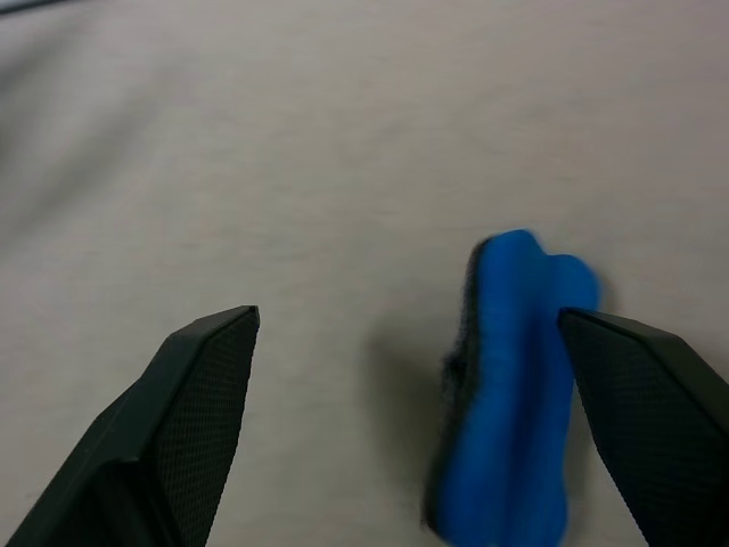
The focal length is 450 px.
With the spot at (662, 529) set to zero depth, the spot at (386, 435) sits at 45 mm.
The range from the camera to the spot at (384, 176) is 154 mm.
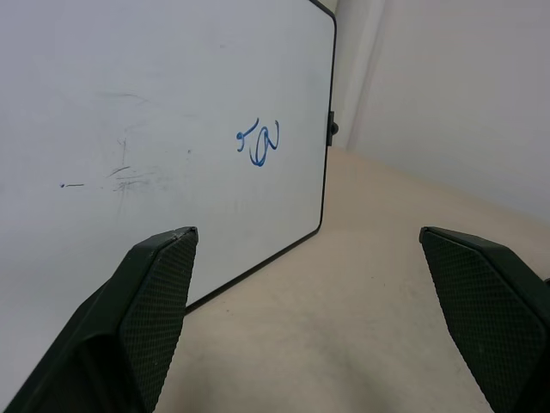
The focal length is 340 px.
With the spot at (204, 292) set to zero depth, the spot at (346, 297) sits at 42 mm.
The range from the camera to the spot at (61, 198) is 123 mm.
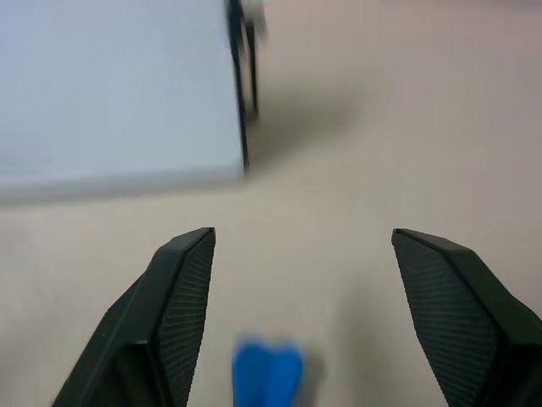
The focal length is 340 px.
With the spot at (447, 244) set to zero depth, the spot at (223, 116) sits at 143 mm.
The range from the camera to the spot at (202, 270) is 86 mm.
